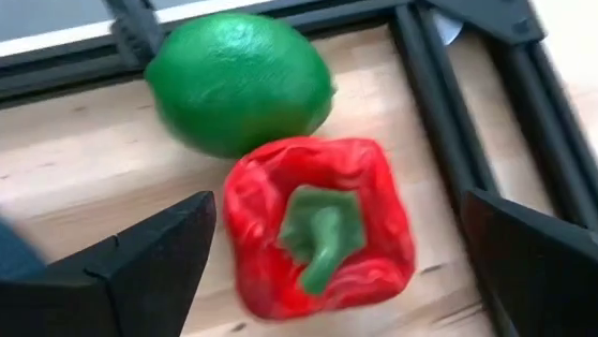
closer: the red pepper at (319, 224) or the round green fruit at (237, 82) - the red pepper
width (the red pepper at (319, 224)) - 6.3 cm
